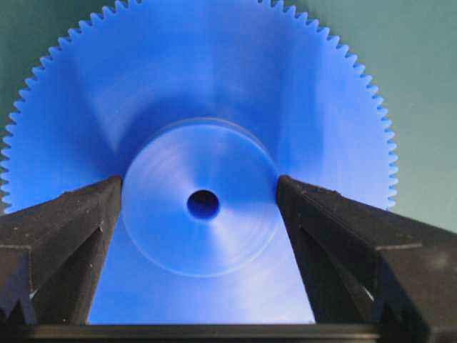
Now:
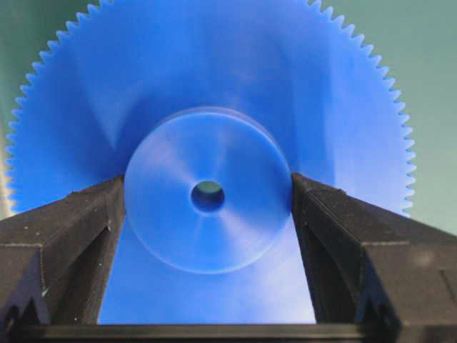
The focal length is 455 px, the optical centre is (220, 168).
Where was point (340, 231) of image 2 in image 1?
on the gripper
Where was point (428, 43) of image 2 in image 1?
out of view
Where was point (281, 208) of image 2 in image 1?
moved
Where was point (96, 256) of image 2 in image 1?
on the gripper
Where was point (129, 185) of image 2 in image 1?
moved
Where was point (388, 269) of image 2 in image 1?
on the gripper
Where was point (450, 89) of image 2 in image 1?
out of view
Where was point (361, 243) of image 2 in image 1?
on the gripper
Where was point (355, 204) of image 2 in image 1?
on the gripper
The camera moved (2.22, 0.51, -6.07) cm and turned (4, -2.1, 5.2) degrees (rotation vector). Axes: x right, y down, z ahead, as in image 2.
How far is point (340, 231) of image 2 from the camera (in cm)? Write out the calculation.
Match in image 1: it moves with the camera, so can't triangulate
Depth by eye ≈ 10.6 cm
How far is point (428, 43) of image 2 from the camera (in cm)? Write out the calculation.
Match in image 1: out of view, so can't triangulate
Depth by eye ≈ 24.8 cm
